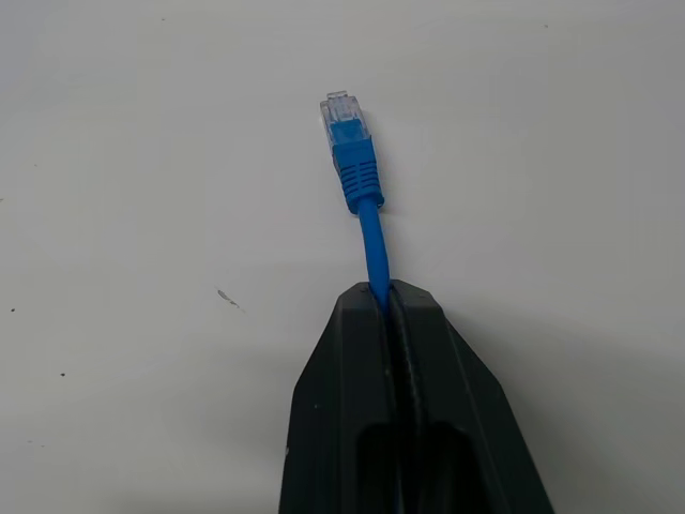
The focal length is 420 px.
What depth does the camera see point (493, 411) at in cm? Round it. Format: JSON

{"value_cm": 6}

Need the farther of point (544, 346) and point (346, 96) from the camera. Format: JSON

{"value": "point (346, 96)"}

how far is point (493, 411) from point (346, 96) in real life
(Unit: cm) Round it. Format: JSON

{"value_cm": 10}

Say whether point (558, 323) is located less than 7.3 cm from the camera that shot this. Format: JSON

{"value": false}

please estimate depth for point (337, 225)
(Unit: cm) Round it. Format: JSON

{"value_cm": 11}

